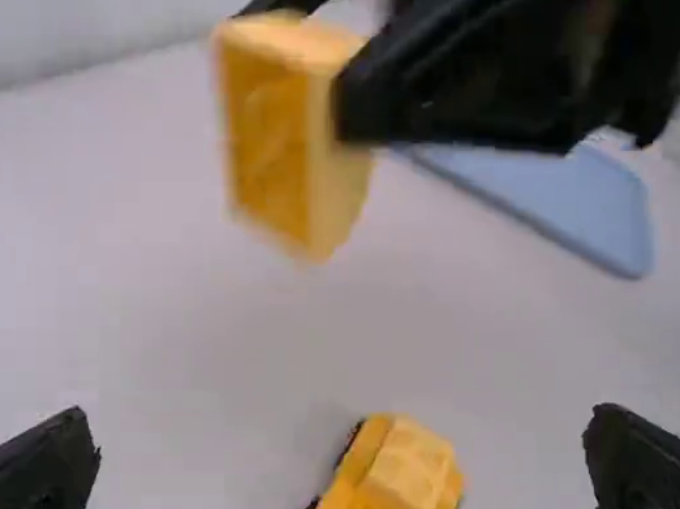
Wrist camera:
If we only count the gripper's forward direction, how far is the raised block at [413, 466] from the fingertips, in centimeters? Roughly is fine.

9 centimeters or so.

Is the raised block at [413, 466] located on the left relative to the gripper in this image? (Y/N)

N

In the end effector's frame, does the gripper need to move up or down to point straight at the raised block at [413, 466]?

It's down.

